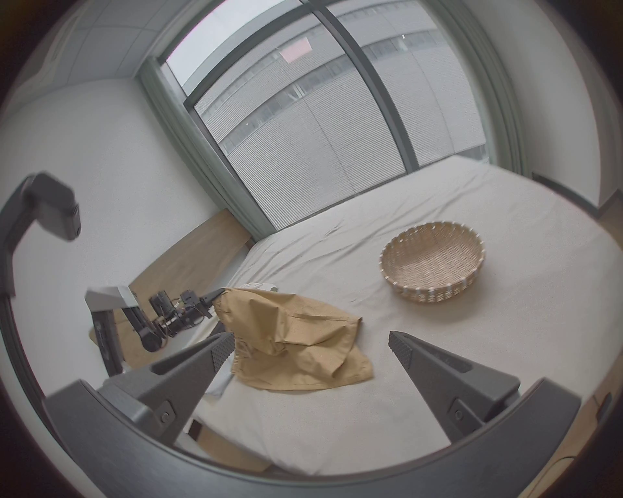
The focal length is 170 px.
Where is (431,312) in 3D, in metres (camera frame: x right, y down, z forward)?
(0.274, 0.142, 0.320)

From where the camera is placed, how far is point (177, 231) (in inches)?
43.17

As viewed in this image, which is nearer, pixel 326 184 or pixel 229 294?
pixel 229 294

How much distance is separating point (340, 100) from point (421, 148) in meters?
0.702

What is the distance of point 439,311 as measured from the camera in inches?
12.18

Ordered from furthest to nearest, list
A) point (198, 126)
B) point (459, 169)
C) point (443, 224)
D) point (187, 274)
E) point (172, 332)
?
point (198, 126) → point (187, 274) → point (459, 169) → point (443, 224) → point (172, 332)

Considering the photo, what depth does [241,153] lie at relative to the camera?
137.0 cm

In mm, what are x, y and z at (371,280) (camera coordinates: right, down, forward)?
(192, 99, 515)

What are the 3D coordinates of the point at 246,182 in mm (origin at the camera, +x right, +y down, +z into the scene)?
(-630, -652, 1513)

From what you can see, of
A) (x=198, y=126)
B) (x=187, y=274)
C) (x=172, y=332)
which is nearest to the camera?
(x=172, y=332)

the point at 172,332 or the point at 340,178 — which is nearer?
the point at 172,332

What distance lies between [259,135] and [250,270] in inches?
44.78

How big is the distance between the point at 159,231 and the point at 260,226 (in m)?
0.877

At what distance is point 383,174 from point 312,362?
1.383 meters

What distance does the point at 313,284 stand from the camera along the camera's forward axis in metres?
0.663

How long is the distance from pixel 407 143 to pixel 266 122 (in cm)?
112.6

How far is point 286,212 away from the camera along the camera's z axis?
160.0 cm

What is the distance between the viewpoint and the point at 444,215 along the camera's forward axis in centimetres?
53.8

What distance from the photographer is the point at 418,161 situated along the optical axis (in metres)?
1.051

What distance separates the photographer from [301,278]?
0.745m

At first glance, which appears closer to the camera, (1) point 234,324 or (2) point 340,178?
(1) point 234,324

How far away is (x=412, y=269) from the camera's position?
45.4cm

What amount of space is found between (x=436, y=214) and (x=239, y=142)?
63.56 inches
